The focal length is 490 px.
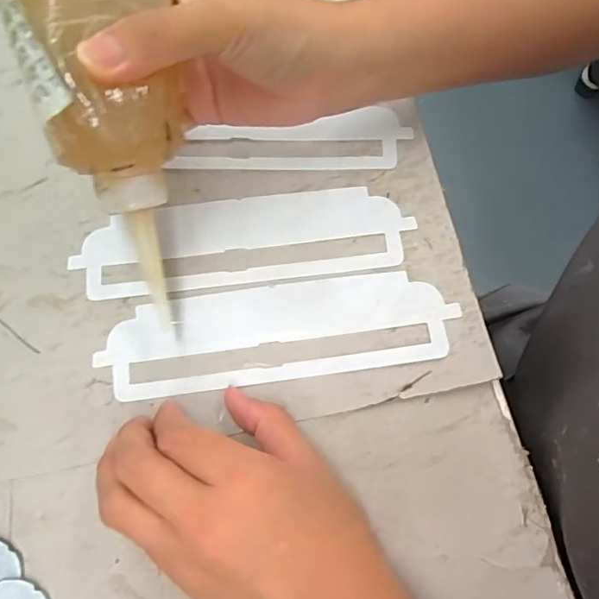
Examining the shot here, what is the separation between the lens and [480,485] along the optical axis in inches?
9.63

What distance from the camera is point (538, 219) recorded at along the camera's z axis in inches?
48.79

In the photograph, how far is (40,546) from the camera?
24.1 cm

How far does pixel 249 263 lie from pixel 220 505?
13.1cm

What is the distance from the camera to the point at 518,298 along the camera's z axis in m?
0.43

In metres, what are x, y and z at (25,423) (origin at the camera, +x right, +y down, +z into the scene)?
(-0.143, 0.065, 0.256)

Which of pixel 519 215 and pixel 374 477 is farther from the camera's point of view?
pixel 519 215

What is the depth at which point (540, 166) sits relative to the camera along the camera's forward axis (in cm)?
117.5

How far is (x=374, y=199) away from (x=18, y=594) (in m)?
0.27

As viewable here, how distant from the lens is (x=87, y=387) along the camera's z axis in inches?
10.26

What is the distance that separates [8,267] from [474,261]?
1191 millimetres

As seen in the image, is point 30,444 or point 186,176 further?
point 186,176

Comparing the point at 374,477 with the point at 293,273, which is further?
the point at 293,273

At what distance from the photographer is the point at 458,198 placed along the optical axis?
1.24 meters

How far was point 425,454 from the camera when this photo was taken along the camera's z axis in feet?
0.82

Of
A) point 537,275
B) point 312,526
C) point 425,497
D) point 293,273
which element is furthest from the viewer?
point 537,275

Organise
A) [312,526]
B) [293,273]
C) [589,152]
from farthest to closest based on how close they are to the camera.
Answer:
[589,152]
[293,273]
[312,526]

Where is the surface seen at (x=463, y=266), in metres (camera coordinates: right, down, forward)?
(0.091, -0.019, 0.274)

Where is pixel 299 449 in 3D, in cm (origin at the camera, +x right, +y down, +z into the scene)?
(0.0, 7.1, 23.2)

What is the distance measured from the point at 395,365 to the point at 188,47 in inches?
6.97

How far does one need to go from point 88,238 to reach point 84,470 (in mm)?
127

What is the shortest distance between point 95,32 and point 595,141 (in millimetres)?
1234

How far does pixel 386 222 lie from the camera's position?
0.927ft
